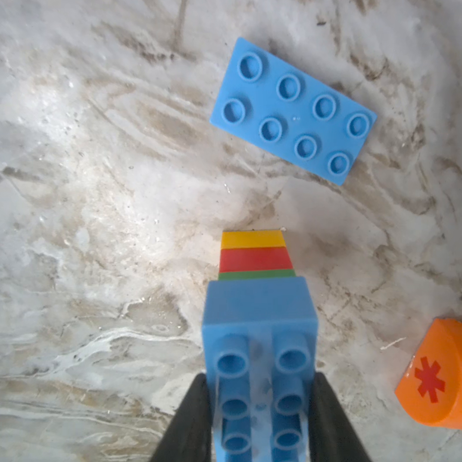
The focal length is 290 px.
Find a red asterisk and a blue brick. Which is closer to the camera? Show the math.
Red asterisk: pixel (432, 384), depth ≈ 18.0 cm
Blue brick: pixel (277, 107), depth ≈ 11.7 cm
Comparison: 11.7 < 18.0
Closer to the camera: blue brick
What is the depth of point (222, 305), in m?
0.083
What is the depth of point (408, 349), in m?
0.197
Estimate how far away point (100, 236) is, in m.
0.150
